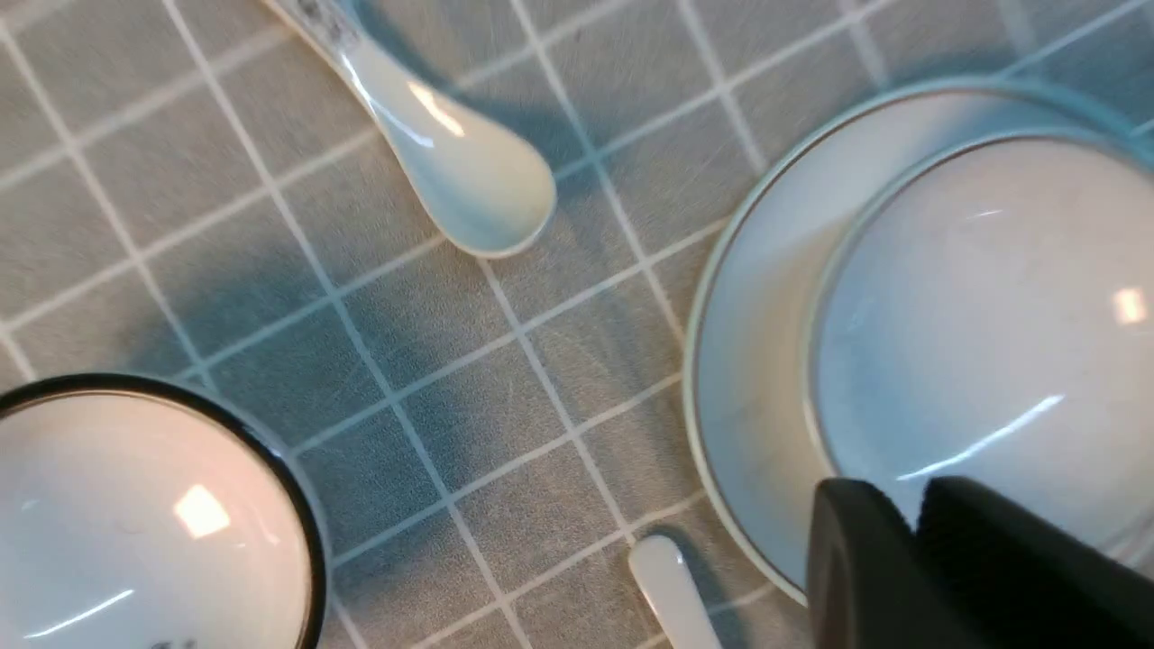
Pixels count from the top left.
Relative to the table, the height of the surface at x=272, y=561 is 3.6 centimeters.
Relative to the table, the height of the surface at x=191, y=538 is 2.2 centimeters.
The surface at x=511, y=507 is 0.0 centimeters above the table.
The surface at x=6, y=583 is 3.5 centimeters above the table.
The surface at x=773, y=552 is 1.7 centimeters above the table.
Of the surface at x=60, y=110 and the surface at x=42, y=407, the surface at x=60, y=110 is lower.
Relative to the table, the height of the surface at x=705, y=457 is 1.7 centimeters.
